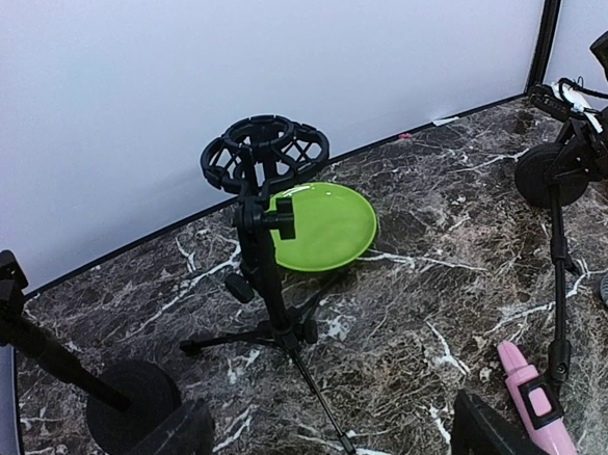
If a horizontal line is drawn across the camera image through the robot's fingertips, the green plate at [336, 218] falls above it.
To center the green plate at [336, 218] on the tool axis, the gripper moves 0.4 inches right and 3.4 inches down.
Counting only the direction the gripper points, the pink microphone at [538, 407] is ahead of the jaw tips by 4.0 inches.
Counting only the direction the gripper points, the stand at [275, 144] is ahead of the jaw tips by 7.2 inches.
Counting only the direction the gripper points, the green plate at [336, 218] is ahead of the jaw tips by 14.3 inches.
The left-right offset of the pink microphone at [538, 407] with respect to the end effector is 7.4 inches right.
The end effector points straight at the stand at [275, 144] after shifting 1.5 inches left and 1.7 inches up.
